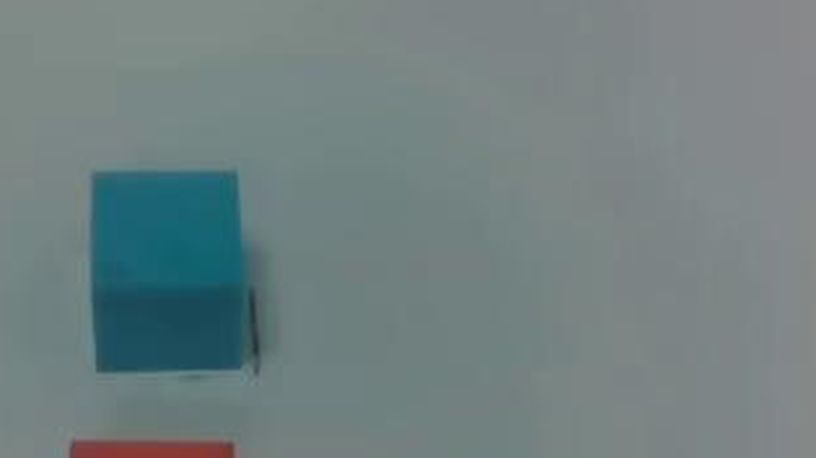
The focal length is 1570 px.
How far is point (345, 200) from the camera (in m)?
0.481
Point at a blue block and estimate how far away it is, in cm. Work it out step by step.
Position in the image: (167, 244)
Endpoints: (166, 173), (171, 367)
Size in pixels = √((171 − 166)² + (367 − 173)²) = 194 px
Real size ≈ 5.4 cm
Depth = focal length × real size / size in pixels = 1570 × 5.4 / 194 = 43.7 cm
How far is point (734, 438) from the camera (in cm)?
43.3
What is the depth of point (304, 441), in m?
0.425
